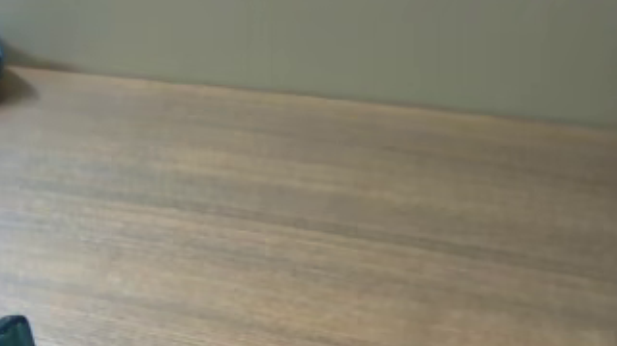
[INFO] closest between pixel (466,243) and pixel (383,12): pixel (466,243)
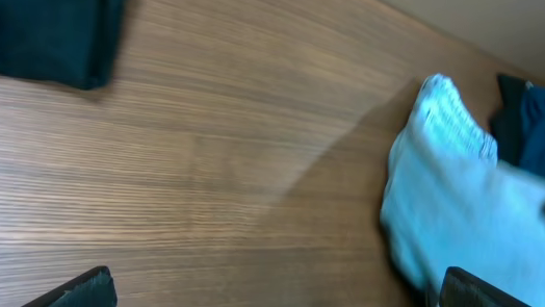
[INFO] closest between pixel (315,230) and pixel (508,73): pixel (315,230)
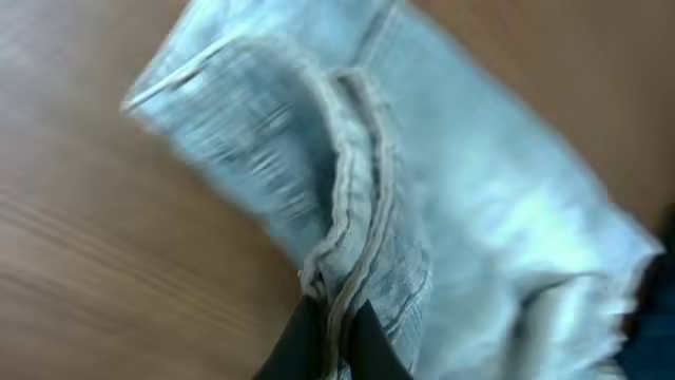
[INFO] closest between pixel (146,228) and pixel (250,361): pixel (146,228)
